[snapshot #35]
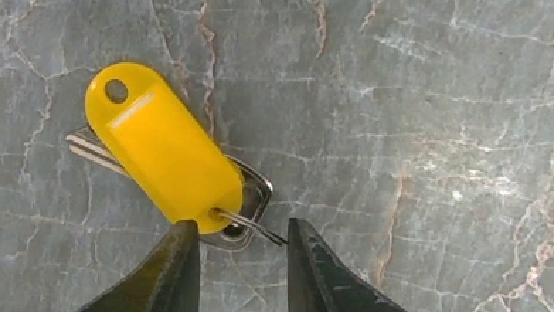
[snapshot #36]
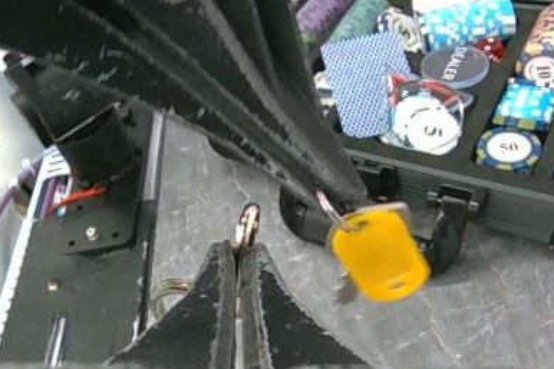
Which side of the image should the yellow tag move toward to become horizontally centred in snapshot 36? left
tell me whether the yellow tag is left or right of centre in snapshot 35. left
